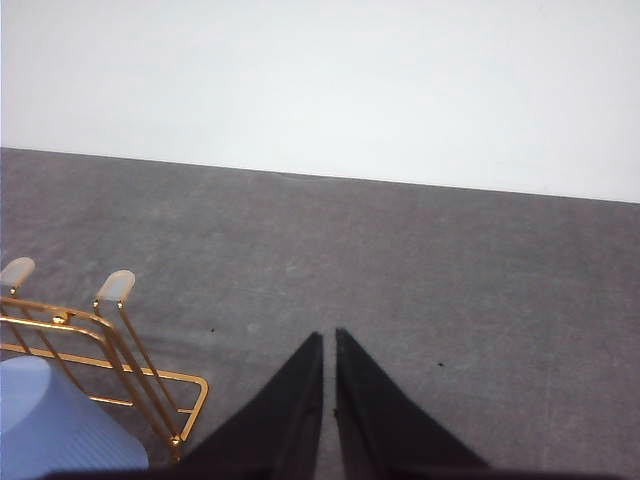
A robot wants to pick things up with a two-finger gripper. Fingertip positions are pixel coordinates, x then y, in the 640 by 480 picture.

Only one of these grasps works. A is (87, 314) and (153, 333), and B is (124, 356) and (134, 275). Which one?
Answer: A

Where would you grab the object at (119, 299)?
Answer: [[104, 307], [152, 321]]

